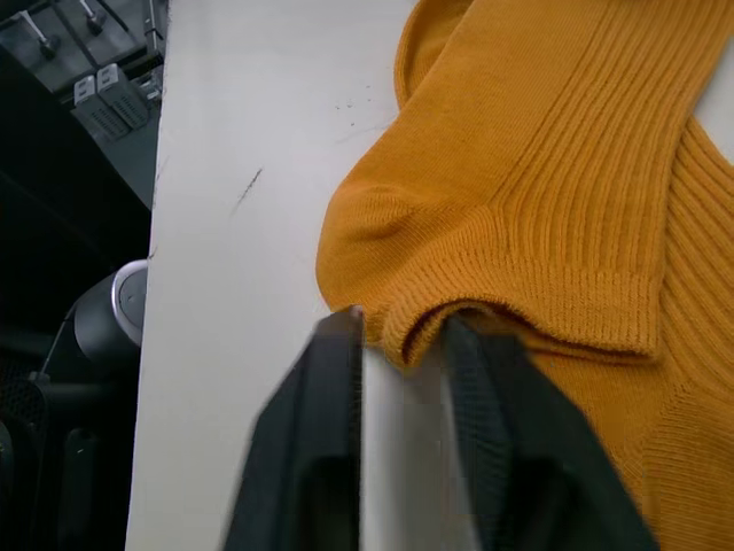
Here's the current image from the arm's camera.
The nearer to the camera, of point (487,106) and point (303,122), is point (487,106).
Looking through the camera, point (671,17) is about 5 inches away.
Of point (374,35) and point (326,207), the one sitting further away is point (374,35).
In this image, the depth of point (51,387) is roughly 9 inches.
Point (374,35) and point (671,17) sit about 4 inches from each other.
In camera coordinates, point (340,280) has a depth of 5 inches.
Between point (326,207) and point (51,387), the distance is 8 inches.
